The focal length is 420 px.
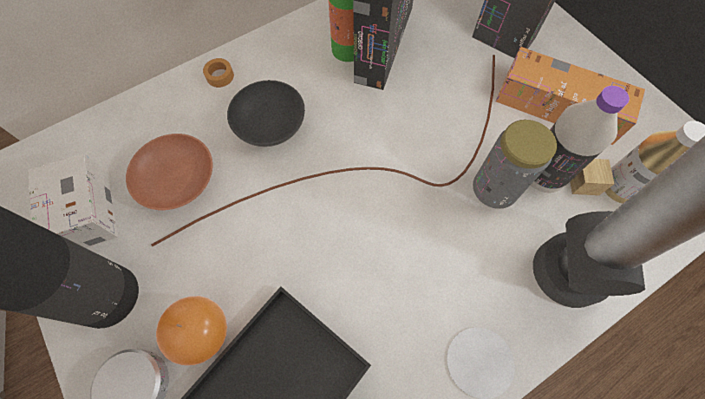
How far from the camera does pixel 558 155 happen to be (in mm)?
560

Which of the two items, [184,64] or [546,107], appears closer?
[546,107]

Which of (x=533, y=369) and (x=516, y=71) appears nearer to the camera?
(x=533, y=369)

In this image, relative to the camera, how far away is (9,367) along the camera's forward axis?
1.372 m

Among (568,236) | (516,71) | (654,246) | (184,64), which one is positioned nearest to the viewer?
(654,246)

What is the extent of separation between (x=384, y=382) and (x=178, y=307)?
10.88 inches

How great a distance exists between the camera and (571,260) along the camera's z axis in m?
0.507

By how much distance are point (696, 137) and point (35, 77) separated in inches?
41.89

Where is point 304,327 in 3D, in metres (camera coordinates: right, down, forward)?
(-0.065, 0.173, 0.561)

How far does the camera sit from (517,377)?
539 mm

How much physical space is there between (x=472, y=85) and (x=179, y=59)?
2.116 ft

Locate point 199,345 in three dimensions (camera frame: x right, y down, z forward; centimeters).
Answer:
(-18.2, 17.3, 49.1)

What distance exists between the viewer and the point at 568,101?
0.641 metres

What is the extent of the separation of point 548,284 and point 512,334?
82 millimetres

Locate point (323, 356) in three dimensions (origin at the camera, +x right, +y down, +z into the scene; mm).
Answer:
(-39, 207, 546)

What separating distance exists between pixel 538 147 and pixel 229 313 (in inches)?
18.06

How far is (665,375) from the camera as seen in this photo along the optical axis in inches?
53.49

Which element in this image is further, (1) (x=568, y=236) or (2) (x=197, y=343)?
(1) (x=568, y=236)

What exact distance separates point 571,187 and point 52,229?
0.746 m

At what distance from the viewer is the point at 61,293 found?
1.437ft

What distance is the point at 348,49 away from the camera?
71.8cm

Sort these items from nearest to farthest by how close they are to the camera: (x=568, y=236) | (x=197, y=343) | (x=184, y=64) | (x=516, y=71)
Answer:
1. (x=197, y=343)
2. (x=568, y=236)
3. (x=516, y=71)
4. (x=184, y=64)

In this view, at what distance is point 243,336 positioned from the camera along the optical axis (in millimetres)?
550
